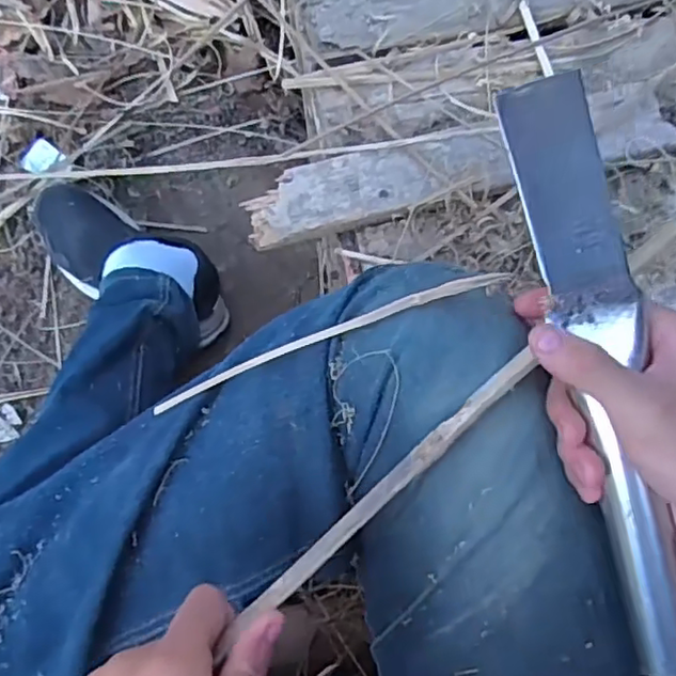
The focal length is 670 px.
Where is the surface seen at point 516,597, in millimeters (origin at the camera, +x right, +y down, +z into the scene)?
(87, 126, 320)

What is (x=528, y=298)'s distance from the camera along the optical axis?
0.321m

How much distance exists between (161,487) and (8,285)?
58.0 centimetres

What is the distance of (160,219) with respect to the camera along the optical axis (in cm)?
85.9

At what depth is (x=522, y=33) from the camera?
1.652ft

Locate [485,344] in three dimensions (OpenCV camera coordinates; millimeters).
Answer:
(68, 3, 304)

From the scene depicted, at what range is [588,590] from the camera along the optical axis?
12.61 inches

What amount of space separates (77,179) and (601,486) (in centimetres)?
75.7

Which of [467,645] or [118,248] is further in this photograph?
[118,248]

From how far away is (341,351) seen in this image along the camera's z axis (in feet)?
1.052

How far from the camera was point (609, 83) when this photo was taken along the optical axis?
489mm

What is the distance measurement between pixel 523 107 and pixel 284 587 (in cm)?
22.9

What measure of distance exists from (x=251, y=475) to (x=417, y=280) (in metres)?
0.130

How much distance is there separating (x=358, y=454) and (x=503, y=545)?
8.2cm

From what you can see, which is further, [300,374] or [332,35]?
[332,35]

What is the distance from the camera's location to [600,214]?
0.277 m

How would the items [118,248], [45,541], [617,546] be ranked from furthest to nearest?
[118,248] → [45,541] → [617,546]

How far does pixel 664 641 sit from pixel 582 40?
1.390ft

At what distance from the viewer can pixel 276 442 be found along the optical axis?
33.5cm

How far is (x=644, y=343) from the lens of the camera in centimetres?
28.1

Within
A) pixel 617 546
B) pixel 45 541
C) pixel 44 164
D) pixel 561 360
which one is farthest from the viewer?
pixel 44 164

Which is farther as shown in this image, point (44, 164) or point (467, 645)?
point (44, 164)

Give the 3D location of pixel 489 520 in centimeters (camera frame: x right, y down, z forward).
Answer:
(7.2, 8.7, 31.2)
